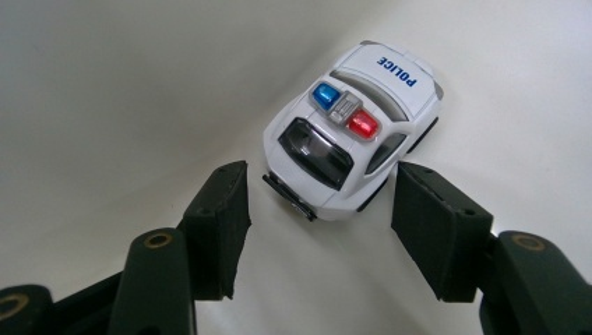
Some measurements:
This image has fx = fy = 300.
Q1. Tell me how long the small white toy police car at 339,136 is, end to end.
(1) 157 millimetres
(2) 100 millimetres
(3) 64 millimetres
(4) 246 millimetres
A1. 3

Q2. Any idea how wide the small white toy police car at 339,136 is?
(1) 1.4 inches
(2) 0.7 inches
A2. 1

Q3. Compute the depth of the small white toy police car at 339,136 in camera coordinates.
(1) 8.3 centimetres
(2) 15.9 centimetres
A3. 1

